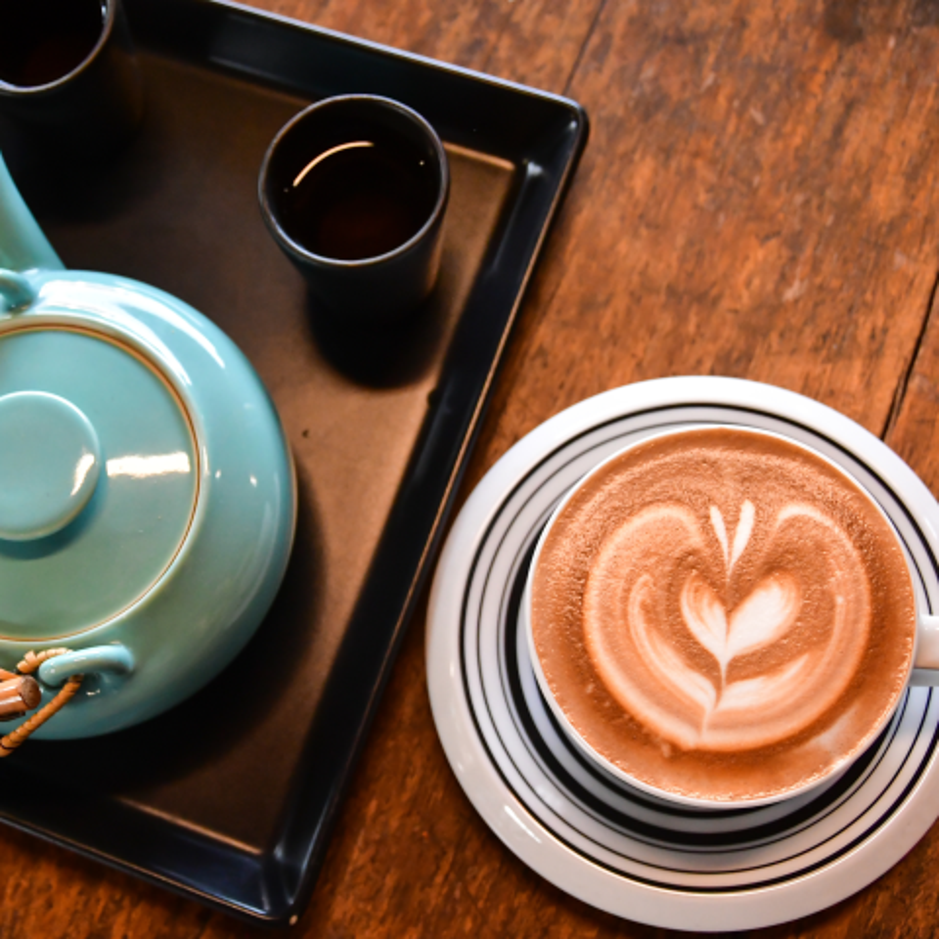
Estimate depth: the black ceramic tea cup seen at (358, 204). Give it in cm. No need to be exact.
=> 36 cm
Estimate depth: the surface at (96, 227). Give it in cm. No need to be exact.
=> 39 cm
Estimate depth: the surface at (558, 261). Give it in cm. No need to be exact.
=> 39 cm
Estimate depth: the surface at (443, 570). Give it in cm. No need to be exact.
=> 35 cm
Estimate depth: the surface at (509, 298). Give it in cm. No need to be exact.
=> 37 cm
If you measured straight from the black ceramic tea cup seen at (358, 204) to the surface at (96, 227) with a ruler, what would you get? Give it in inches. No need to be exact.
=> 3 in
